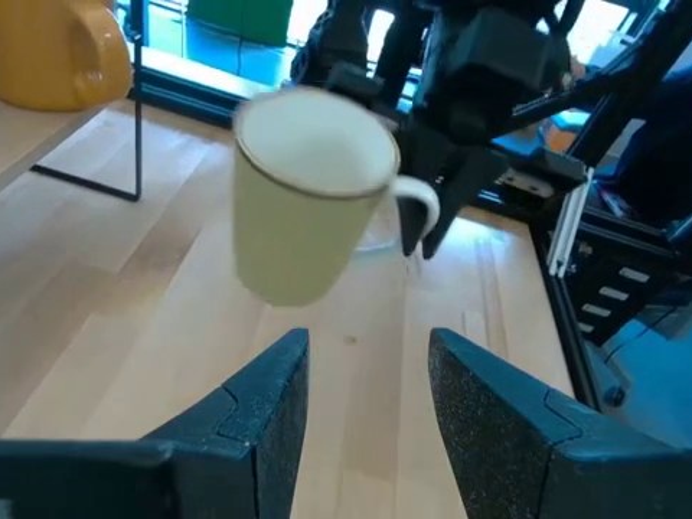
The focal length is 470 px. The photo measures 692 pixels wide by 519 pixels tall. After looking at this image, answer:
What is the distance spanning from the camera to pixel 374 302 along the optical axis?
0.51m

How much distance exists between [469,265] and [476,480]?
541 mm

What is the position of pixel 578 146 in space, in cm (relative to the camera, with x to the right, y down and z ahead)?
(31.2, -15.2, 64.1)

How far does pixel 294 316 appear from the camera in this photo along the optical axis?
461 millimetres

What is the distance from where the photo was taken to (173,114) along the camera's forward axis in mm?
669

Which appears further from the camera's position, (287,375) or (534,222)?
(534,222)

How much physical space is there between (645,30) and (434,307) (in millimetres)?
400

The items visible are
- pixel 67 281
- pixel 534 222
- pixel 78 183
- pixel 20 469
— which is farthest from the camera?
pixel 534 222

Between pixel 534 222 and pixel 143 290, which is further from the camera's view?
pixel 534 222

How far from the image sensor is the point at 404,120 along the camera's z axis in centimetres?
31.5

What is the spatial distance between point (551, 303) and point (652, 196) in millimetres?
979

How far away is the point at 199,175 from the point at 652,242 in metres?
0.68

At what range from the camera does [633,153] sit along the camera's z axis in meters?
1.37

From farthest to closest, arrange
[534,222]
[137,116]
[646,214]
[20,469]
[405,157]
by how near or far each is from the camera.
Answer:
[646,214] → [534,222] → [137,116] → [405,157] → [20,469]

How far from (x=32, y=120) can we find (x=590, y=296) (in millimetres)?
793

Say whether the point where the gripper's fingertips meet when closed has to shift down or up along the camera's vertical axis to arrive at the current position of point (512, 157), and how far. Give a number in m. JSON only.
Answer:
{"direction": "up", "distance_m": 0.093}

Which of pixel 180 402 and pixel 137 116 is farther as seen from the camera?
pixel 137 116

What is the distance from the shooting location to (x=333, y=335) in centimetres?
45.9

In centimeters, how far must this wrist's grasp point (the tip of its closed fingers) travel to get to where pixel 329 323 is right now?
36.2

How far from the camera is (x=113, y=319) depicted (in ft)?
1.31

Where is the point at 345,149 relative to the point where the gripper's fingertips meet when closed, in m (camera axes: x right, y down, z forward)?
(-0.005, -0.074, 0.119)

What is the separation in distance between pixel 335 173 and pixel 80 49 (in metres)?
0.24

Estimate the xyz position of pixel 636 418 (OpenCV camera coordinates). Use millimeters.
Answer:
(1017, 559, 1664)

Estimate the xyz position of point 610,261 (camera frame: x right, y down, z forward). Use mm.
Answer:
(408, 3, 736)

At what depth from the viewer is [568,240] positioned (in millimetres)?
648

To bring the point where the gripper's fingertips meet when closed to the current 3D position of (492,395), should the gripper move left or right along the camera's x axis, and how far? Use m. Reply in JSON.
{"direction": "right", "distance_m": 0.018}

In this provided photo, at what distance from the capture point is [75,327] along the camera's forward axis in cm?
38.4
